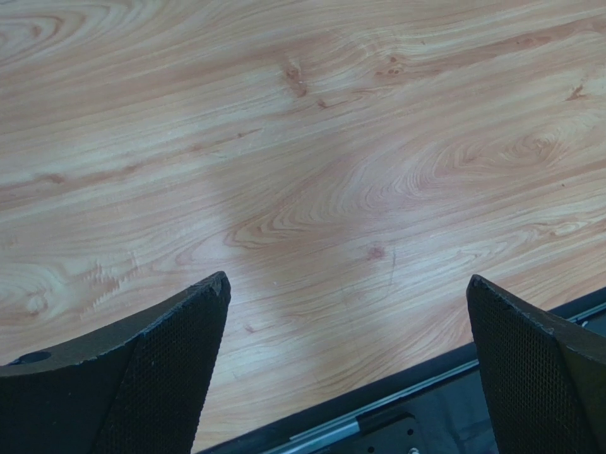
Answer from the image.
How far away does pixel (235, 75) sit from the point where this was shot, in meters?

approximately 0.358 meters

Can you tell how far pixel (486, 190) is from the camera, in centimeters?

approximately 38.2 centimeters

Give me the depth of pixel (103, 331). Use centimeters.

approximately 9.4 centimeters

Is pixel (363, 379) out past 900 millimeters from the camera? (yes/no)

no

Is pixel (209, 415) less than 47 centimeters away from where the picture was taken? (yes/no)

yes

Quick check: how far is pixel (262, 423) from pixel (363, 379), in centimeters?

approximately 9.9 centimeters

